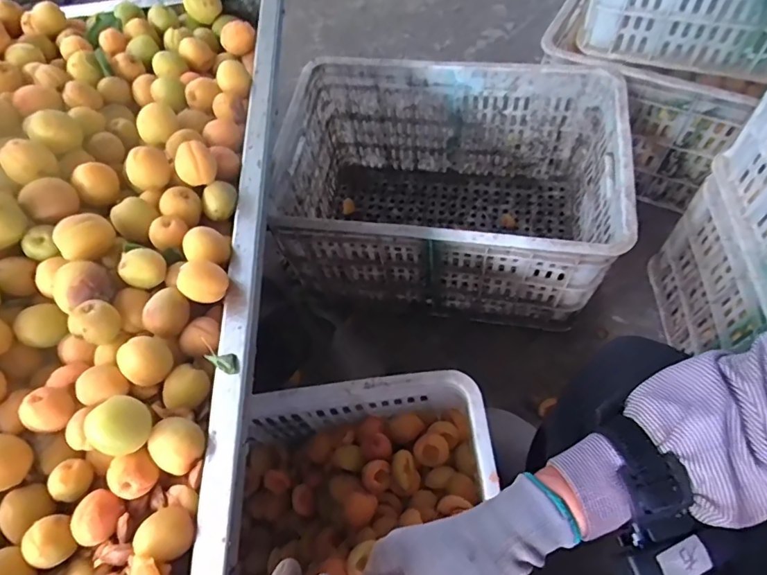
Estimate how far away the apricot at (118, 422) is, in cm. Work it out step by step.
Edge pixels: (83, 426), (152, 425)
Physical size ≈ 5.0 cm
Size in pixels = √((152 - 83)² + (426 - 425)²) = 69 px
Focal length ≈ 490 px
Distance from the camera = focal length × physical size / size in pixels = 490 × 5.0 / 69 = 35.5 cm
